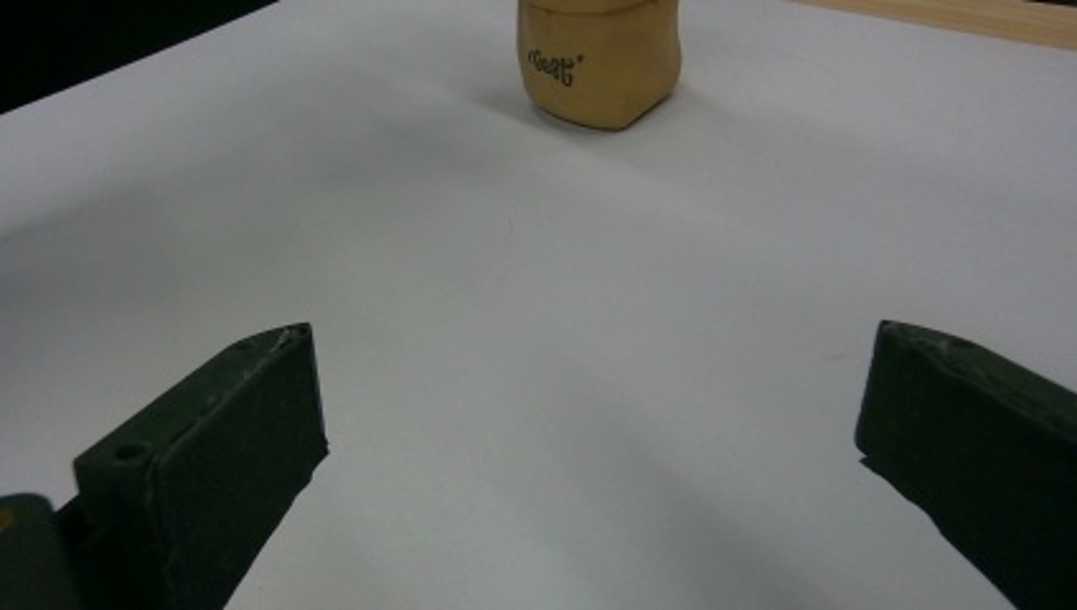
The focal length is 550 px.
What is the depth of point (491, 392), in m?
0.19
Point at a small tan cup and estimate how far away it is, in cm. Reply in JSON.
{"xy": [595, 44], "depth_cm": 24.8}
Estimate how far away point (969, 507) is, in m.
0.07
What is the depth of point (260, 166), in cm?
32.2
